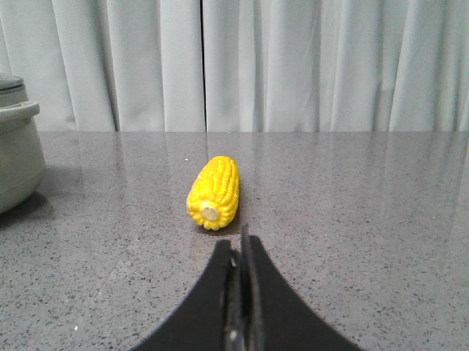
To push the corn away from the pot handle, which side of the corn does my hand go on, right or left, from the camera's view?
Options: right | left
left
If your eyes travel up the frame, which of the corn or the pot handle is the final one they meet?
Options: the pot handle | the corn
the pot handle
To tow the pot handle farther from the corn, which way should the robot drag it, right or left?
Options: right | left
left
